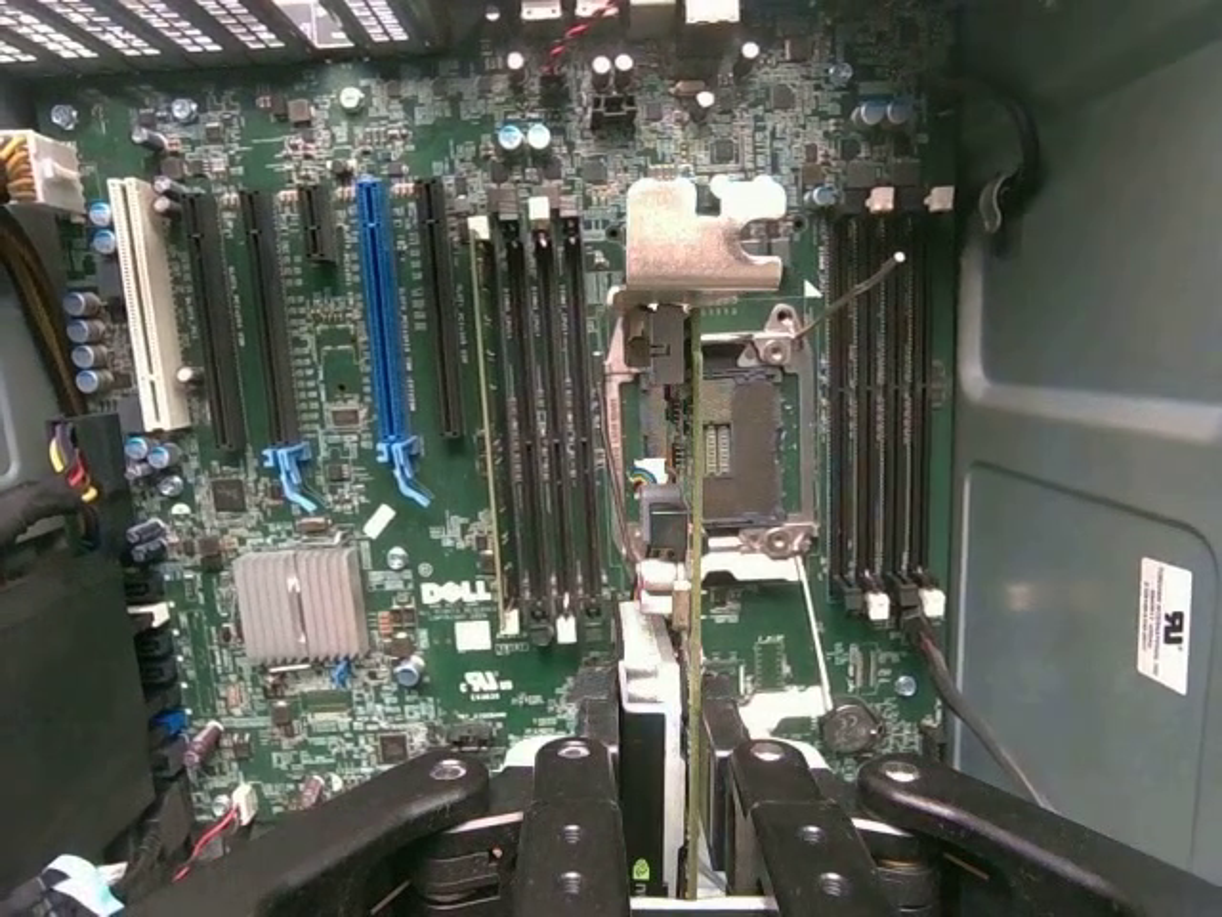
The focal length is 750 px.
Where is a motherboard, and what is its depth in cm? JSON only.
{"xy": [430, 449], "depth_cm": 28.0}
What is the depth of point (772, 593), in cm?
29.1
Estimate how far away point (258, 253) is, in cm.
26.0
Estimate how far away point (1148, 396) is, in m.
0.187
